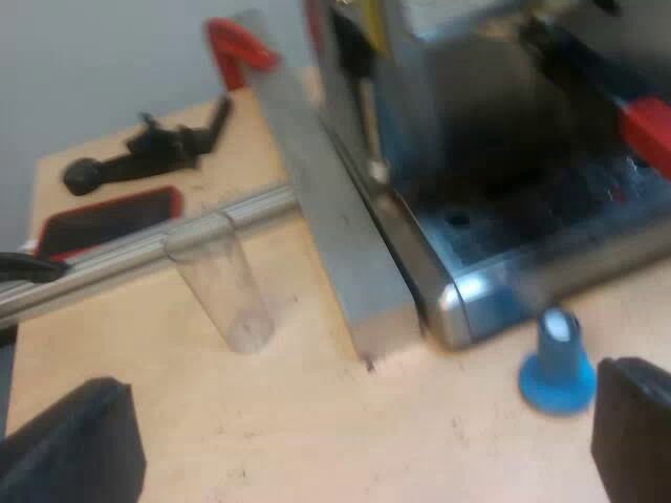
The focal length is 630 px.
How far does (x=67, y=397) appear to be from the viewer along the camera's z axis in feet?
0.35

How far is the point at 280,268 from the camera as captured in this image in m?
0.57

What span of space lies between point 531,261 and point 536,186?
3.11 inches

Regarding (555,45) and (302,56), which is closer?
(555,45)

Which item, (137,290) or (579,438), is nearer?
(579,438)

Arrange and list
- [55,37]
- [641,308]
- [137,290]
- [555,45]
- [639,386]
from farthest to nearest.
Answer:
[55,37] > [137,290] > [641,308] > [555,45] > [639,386]

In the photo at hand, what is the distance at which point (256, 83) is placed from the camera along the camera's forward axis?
2.319 ft

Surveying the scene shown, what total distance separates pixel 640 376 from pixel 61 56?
856 mm

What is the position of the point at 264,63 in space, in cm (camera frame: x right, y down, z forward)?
(-8.9, -22.9, 71.4)

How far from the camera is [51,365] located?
1.794 ft

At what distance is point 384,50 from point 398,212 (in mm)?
192

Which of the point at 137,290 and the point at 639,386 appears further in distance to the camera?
the point at 137,290

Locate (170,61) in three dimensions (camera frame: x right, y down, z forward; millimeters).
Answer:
(-229, -273, 845)

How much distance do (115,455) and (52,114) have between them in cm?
83.7

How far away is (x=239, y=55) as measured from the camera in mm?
731

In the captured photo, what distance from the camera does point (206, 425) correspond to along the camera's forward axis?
471 millimetres

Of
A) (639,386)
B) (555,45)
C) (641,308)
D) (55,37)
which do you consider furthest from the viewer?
(55,37)

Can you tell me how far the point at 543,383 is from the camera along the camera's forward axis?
1.375ft

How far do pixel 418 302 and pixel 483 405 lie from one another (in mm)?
85

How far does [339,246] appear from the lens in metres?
0.50

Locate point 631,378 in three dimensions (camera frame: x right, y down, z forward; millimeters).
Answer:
(47, 18, 104)

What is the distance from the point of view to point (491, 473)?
401 millimetres

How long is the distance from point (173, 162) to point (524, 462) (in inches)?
18.94
